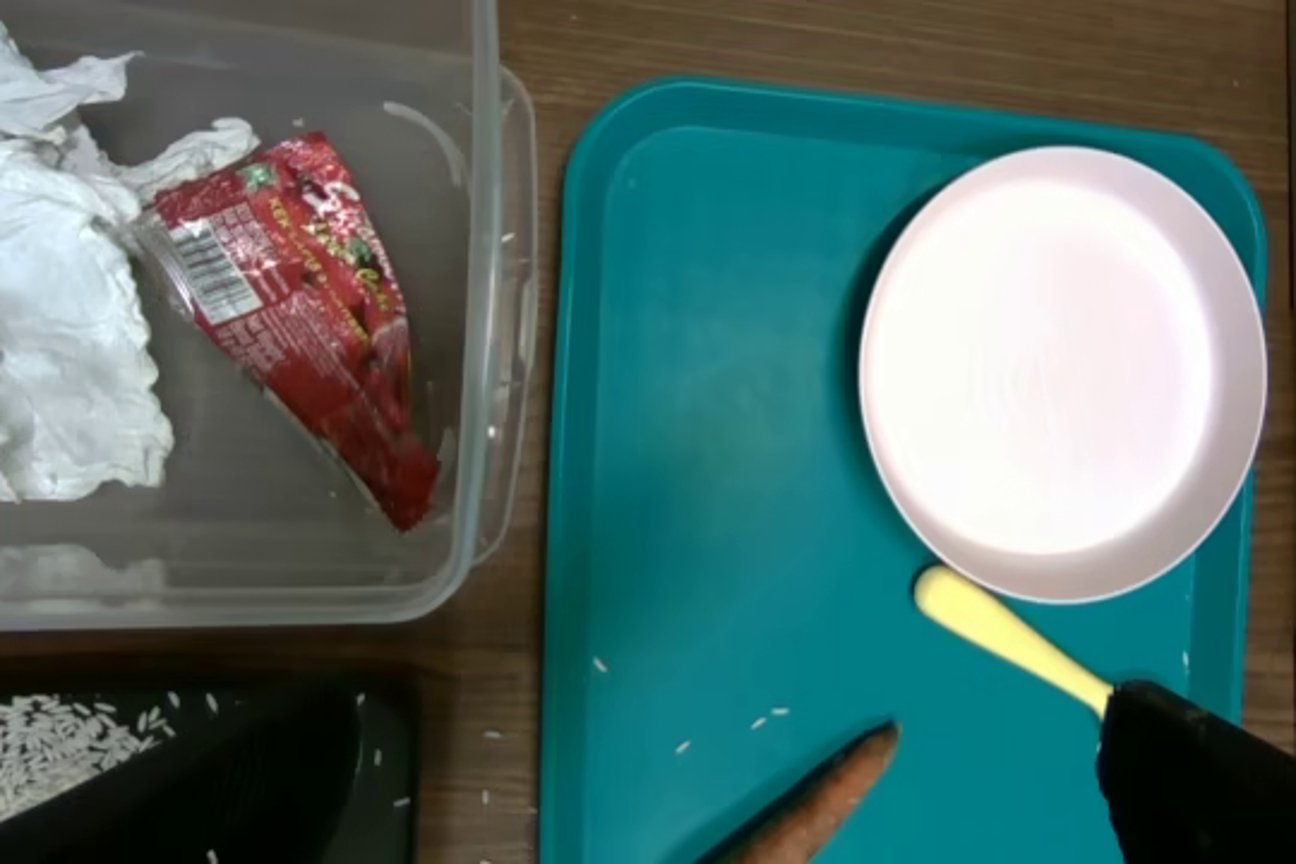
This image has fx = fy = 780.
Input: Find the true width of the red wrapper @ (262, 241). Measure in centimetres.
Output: 5.4
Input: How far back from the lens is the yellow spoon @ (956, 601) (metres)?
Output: 0.323
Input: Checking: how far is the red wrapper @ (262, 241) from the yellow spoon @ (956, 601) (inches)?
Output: 11.5
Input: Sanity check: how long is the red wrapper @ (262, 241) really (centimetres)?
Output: 12.7
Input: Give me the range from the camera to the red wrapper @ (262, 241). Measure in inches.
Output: 10.2
